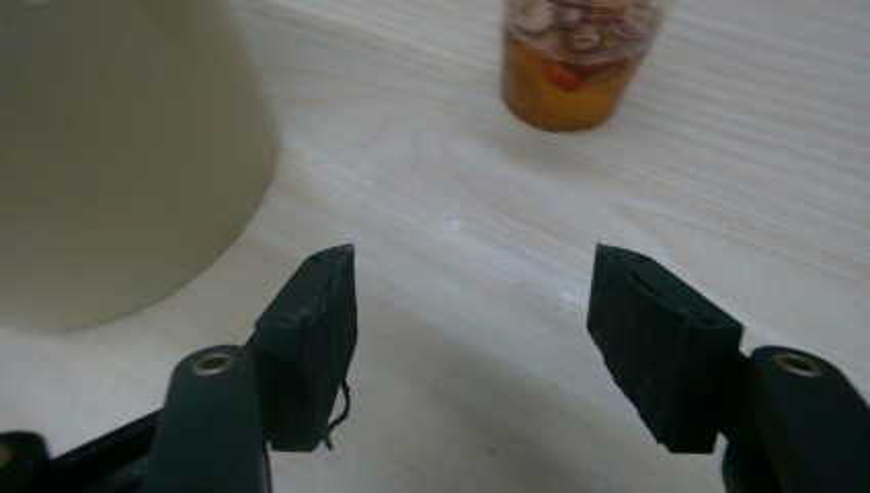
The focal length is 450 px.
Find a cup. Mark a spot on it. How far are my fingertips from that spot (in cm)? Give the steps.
Where the fingertips would meet: pixel (469, 280), depth ≈ 11.2 cm
Cup: pixel (575, 62), depth ≈ 14.6 cm
Ahead = object depth - fingertip depth = 14.6 - 11.2 = 3.4 cm
Right of the fingertips ≈ 3.8 cm
Down from the fingertips ≈ -6.9 cm
Distance = sqrt(ahead^2 + right^2 + down^2) = sqrt(3.4^2 + 3.8^2 + (-6.9)^2) = 8.6 cm
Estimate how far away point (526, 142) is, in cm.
17.5
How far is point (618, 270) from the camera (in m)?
0.089
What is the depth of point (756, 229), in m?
0.155
